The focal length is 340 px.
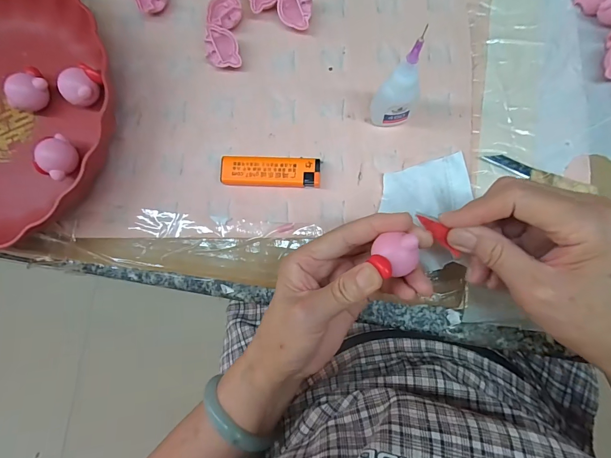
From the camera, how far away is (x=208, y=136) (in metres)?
0.298

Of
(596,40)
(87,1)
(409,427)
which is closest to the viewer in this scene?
(409,427)

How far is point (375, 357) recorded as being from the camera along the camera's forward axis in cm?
31.3

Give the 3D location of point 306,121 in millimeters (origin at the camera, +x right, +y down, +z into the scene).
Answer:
(1, -90, 290)

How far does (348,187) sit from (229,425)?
20.0 centimetres

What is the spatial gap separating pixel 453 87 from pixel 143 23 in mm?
280

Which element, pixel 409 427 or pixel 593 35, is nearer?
pixel 409 427

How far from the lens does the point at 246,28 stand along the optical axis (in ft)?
0.983

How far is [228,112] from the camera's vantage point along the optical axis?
29.8cm

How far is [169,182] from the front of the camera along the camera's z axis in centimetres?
29.3

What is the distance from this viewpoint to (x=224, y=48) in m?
0.291

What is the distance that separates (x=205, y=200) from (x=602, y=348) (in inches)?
10.87

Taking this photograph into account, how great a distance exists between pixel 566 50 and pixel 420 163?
0.485 feet

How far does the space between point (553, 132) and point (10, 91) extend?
440 mm

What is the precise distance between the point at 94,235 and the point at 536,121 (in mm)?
374

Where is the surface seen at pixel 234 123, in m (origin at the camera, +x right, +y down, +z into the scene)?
(-0.062, -0.091, 0.297)

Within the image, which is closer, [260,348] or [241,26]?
[260,348]

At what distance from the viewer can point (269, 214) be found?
0.286 m

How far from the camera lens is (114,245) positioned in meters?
0.293

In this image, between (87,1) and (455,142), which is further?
(87,1)

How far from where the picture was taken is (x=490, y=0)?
0.944ft

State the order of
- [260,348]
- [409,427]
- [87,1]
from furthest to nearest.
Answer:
[87,1]
[260,348]
[409,427]

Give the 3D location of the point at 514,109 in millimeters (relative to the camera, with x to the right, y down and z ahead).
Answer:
(168, -96, 279)
